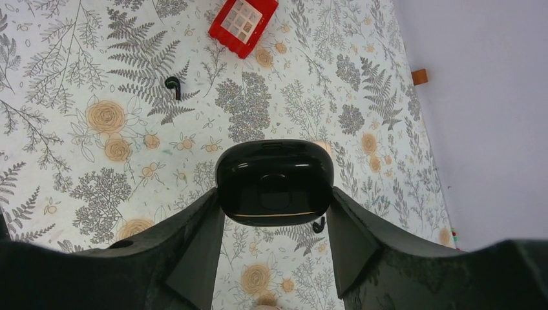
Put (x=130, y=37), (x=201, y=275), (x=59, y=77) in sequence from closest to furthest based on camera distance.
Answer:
1. (x=201, y=275)
2. (x=59, y=77)
3. (x=130, y=37)

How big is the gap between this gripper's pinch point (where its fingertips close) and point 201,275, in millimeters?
61

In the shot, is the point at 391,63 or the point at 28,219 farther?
the point at 391,63

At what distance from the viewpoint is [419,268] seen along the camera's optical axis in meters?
0.050

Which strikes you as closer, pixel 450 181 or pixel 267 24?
pixel 267 24

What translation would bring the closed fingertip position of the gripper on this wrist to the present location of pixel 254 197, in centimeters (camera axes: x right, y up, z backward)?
(-0.8, 0.1, 3.0)

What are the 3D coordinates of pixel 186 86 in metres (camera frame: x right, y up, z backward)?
(-0.123, 0.098, -0.379)

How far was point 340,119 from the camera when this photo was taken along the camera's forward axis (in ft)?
1.649

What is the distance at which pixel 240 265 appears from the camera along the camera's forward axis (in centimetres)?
39.1

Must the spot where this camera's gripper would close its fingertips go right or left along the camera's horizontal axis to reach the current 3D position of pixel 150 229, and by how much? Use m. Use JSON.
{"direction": "left", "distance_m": 0.040}

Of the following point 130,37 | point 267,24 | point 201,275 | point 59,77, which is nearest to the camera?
point 201,275

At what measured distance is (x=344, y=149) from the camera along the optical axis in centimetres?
50.0

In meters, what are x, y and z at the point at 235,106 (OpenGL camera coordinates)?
(-0.060, 0.075, -0.410)

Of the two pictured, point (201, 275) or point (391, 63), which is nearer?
point (201, 275)

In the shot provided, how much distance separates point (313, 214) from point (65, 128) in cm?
31.9

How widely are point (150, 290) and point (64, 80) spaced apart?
0.352 metres

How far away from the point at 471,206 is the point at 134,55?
69.5 centimetres

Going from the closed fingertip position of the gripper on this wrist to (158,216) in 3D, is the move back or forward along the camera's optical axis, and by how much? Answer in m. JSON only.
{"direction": "forward", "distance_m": 0.199}

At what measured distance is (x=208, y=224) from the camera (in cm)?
10.9

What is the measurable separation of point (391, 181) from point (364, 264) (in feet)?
1.671

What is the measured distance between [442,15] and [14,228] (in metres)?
0.740

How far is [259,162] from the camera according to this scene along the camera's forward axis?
11.6 cm

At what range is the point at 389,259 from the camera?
0.212 ft

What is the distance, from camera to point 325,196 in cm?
12.4

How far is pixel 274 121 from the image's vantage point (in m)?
0.438

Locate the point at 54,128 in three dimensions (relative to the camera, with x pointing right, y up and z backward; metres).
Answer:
(-0.246, 0.033, -0.307)

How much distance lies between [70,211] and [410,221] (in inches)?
22.36
